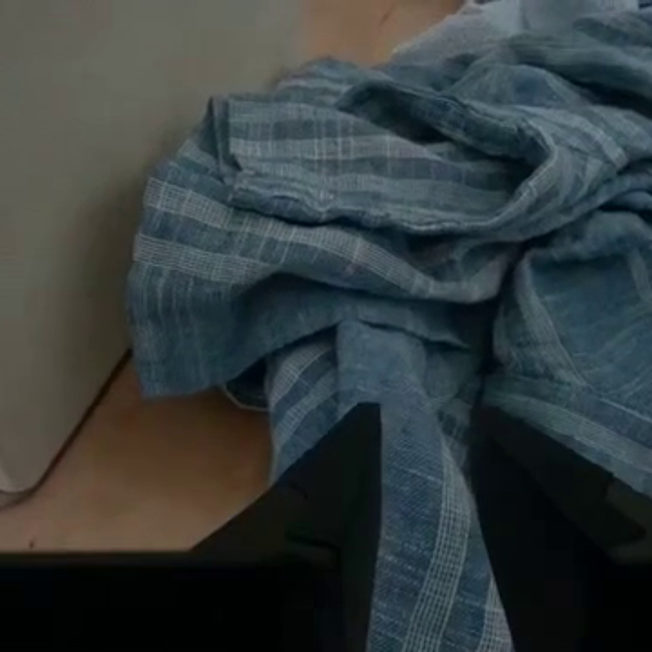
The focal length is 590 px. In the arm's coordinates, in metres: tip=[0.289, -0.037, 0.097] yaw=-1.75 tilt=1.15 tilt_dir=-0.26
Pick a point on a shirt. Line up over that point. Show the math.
Shirt: pixel (426, 453)
Spot straight below the gripper: (401, 508)
Error right in the picture ≈ 0.005 m
Error up in the picture ≈ 0.011 m
Picture right, in the arm's axes = (cos(yaw), sin(yaw)) = (cos(-1.75), sin(-1.75)) = (-0.178, -0.984)
Picture up, in the arm's axes = (-sin(yaw), cos(yaw)) = (0.984, -0.178)
Move = error right × picture right + error up × picture up = 0.005 × (-0.178, -0.984) + 0.011 × (0.984, -0.178) = (0.010, -0.007) m
Target = tip + move = (0.289, -0.037) + (0.010, -0.007) = (0.299, -0.044) m
Length of the move = √(0.010² + (-0.007)²) = 0.012 m
Lined up before the move (within 0.02 m)? 0.012 < 0.02, so yes
